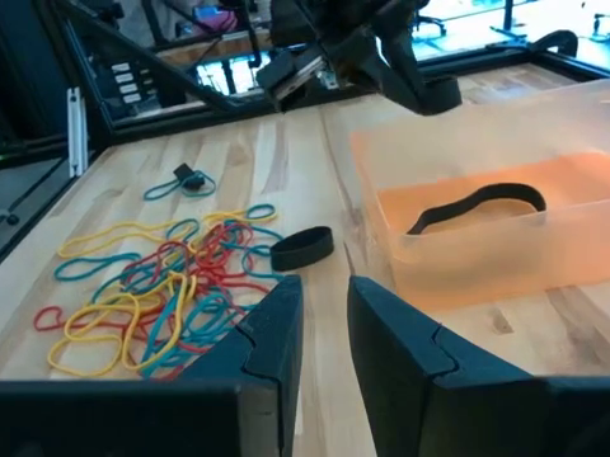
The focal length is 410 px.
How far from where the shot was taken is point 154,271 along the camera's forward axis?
362 millimetres

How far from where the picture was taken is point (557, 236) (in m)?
0.249

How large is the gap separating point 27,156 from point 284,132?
1.611 ft

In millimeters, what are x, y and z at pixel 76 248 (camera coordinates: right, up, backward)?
(-241, -21, -430)

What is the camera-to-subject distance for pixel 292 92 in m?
0.347

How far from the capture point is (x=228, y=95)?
2.358 ft

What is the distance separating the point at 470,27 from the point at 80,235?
14.399 ft

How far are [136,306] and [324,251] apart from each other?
15.2 cm

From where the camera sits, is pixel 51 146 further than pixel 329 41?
Yes

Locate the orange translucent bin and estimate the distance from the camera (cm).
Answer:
(600, 241), 25.3 cm

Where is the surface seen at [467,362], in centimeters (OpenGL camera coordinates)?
(2.5, -2.1, -6.5)

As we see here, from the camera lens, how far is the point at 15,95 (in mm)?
2699

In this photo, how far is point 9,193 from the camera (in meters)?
2.733

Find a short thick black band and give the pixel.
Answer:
(301,248)

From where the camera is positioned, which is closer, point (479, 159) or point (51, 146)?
point (479, 159)

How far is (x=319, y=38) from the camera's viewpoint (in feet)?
1.043

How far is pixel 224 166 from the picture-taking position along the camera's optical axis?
0.542m

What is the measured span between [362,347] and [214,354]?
4.0 centimetres

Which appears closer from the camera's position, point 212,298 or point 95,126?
point 212,298
